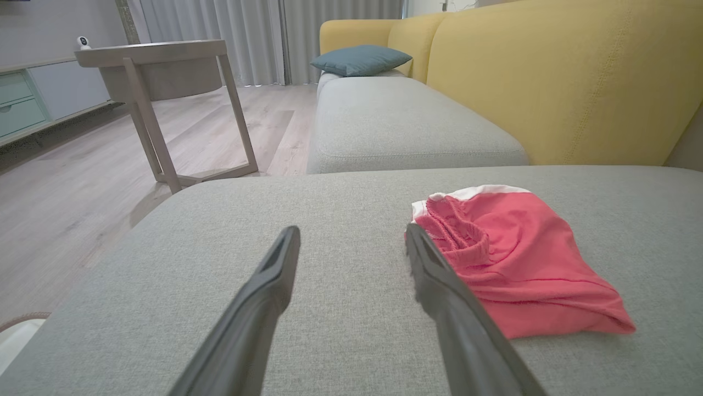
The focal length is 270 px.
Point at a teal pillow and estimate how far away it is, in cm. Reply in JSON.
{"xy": [357, 61], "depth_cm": 155.5}
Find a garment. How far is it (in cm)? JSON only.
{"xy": [501, 237], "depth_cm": 24.8}
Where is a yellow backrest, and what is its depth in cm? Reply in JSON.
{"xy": [577, 72], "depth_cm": 56.1}
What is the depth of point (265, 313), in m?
0.071
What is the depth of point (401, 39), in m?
1.967
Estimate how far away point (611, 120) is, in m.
0.552
